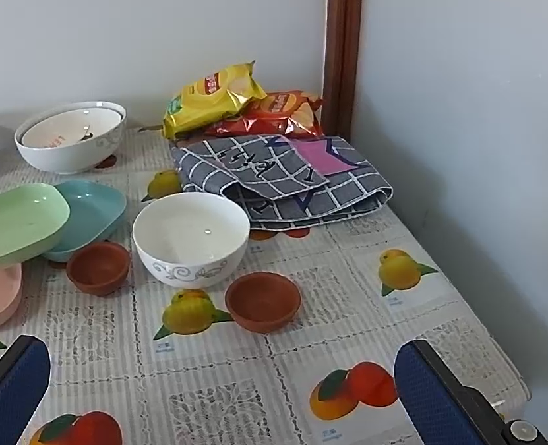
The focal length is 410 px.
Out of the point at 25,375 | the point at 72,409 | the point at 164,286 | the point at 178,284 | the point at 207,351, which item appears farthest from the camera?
the point at 164,286

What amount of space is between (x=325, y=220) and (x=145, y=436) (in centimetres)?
34.1

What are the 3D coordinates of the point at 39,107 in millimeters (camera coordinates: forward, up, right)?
(673, 227, -448)

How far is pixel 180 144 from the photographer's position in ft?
2.206

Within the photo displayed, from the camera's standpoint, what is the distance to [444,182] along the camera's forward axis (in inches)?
24.53

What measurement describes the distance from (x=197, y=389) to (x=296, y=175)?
33.3cm

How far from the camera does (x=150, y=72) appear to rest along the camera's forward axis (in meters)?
0.722

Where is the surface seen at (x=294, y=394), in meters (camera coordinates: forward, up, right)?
(0.337, -0.151, 0.021)

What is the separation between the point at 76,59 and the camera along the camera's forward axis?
65.3 centimetres

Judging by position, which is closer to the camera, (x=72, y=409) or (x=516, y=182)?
(x=72, y=409)

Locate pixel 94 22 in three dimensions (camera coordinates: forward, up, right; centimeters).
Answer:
(62.8, 37.0, -31.8)

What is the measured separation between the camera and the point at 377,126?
2.556 ft

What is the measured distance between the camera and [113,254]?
1.402 feet

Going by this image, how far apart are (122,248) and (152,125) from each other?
42.4 cm

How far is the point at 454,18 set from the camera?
1.674 feet

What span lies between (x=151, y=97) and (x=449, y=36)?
1.827 feet

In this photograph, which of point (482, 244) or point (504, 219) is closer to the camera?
point (504, 219)

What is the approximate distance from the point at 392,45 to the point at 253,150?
0.338 meters

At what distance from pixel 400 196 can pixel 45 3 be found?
751 mm

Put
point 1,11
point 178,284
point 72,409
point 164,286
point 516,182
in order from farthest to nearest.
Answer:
point 1,11 > point 516,182 > point 164,286 > point 178,284 > point 72,409

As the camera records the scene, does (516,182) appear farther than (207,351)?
Yes

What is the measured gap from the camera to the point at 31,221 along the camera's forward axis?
0.446 metres

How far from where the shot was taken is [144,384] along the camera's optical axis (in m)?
0.330
